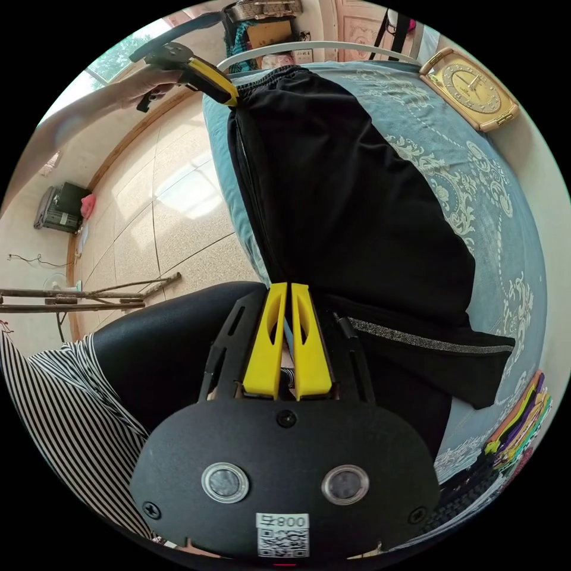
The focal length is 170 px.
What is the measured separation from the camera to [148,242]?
1.097m

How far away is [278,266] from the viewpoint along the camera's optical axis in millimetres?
256

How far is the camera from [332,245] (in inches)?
9.99

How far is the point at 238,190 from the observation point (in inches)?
10.59

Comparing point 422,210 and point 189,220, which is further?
point 189,220

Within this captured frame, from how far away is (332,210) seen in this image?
0.830ft

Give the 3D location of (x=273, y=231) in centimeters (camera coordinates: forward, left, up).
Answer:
(25.5, 2.1, 9.4)

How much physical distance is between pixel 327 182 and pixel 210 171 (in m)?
1.242

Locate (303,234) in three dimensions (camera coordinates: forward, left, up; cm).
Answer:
(25.8, -2.7, 9.0)

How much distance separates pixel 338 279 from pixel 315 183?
17.3 cm

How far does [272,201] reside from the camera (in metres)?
0.255

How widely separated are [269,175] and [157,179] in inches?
67.09

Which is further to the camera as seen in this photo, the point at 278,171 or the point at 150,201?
the point at 150,201

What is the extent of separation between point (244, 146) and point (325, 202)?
0.667ft

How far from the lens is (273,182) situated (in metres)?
0.259

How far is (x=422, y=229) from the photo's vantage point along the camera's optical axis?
22.8 cm

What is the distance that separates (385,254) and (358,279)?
0.214 ft

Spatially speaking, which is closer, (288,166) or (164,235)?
(288,166)

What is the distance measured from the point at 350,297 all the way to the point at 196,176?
1458mm

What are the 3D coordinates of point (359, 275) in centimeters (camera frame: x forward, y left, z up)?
(24.8, -11.5, 2.4)

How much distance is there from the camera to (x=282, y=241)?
257mm
